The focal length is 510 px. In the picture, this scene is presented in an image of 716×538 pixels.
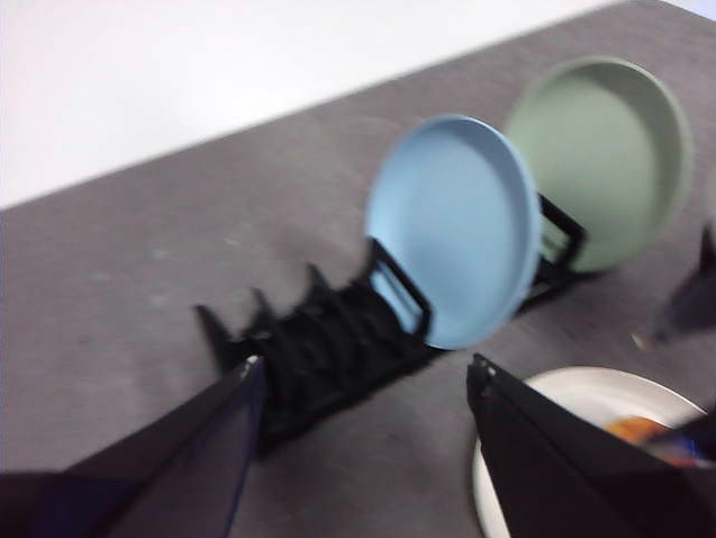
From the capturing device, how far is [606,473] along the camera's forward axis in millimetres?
76

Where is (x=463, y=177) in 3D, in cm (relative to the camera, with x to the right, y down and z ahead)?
(9.4, -8.2, 45.3)

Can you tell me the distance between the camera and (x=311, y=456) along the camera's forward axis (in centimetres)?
42.9

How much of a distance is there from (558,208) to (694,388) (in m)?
0.198

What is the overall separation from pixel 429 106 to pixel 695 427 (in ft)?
2.084

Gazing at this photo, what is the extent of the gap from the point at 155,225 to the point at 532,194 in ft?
1.516

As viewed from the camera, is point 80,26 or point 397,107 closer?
point 80,26

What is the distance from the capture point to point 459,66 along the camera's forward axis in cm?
86.3

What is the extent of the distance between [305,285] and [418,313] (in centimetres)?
14.0

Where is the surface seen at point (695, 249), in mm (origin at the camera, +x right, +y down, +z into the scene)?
(365, -21, 549)

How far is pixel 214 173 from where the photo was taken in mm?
710

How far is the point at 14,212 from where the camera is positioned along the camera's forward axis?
0.682 metres

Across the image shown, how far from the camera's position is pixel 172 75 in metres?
0.687

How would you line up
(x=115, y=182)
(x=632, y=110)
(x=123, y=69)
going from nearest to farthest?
(x=632, y=110) < (x=123, y=69) < (x=115, y=182)

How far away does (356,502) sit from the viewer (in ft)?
1.317

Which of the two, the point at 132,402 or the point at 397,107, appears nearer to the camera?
the point at 132,402

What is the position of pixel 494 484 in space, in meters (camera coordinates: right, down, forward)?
(0.030, 0.048, 0.114)

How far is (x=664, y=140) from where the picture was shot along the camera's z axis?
1.430 ft

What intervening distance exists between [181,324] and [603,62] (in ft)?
1.569

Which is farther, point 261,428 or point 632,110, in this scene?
point 632,110

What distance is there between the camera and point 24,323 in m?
0.551

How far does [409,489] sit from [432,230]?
0.743 ft

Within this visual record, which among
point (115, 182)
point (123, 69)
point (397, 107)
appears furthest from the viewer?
point (397, 107)
